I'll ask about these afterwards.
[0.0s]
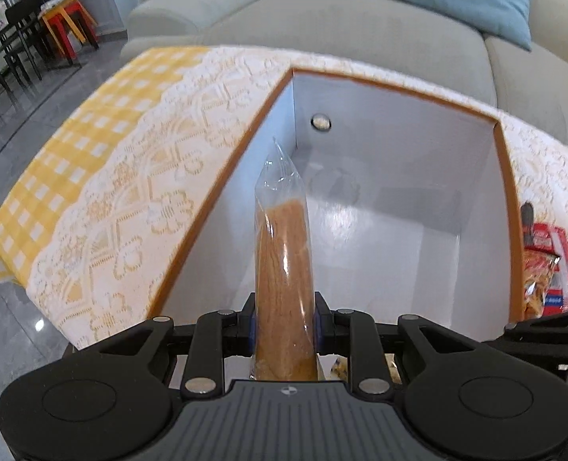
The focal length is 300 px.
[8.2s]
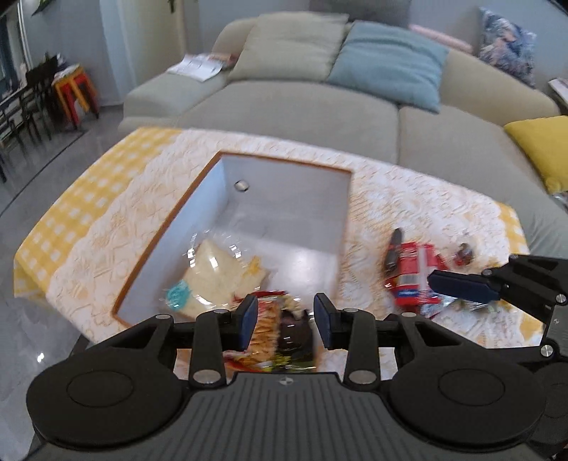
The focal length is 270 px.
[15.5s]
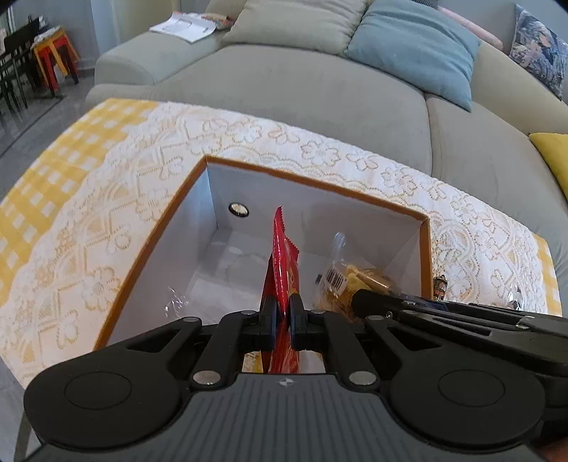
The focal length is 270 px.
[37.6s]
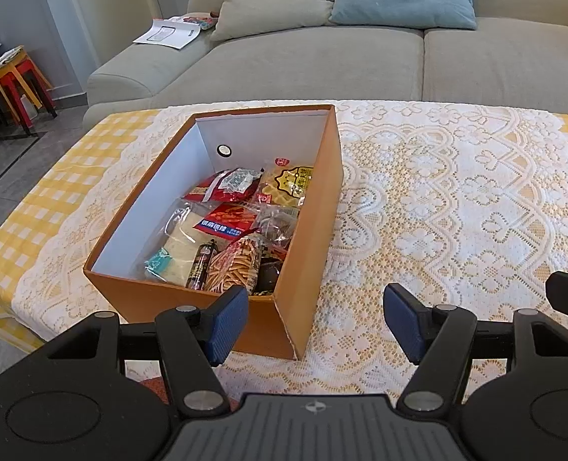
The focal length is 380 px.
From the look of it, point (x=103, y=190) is 25.3 in from the camera.
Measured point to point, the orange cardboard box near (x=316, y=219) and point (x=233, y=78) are 25.7 in apart.
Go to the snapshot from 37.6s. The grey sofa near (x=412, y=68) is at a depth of 29.9 in.
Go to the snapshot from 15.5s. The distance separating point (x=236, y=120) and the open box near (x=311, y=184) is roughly 12.0 in.
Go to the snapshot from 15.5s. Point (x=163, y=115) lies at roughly 17.6 in from the camera.
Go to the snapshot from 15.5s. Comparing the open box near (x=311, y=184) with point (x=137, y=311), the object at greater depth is the open box near (x=311, y=184).
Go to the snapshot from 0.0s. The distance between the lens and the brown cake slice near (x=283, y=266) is 4.8 in.
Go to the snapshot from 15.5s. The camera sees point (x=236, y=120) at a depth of 17.6 in.
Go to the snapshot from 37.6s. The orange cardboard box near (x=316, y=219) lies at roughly 14.7 in from the camera.
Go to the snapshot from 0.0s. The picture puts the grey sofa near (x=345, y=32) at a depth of 20.6 in.
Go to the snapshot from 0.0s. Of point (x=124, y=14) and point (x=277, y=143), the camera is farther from point (x=124, y=14).
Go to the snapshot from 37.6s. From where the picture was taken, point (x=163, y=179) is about 18.1 in away.
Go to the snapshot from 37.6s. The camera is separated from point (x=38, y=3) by 67.8 in.
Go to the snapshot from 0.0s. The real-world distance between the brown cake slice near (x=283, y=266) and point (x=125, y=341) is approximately 2.7 in.
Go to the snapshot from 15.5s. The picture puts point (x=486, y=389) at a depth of 1.7 in.
